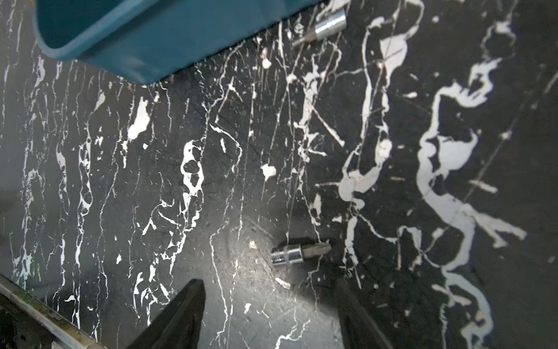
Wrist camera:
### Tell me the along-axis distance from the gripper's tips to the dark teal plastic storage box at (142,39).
Along the gripper's pointing direction, the dark teal plastic storage box at (142,39) lies ahead of the fingertips by 0.09 m.

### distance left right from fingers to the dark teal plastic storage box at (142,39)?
To line the gripper up with the dark teal plastic storage box at (142,39), it needs to move 0.09 m to the left.

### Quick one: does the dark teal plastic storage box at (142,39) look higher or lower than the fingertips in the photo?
The dark teal plastic storage box at (142,39) is higher in the photo.

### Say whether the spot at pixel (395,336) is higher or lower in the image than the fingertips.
In the image, the spot at pixel (395,336) appears lower than the fingertips.

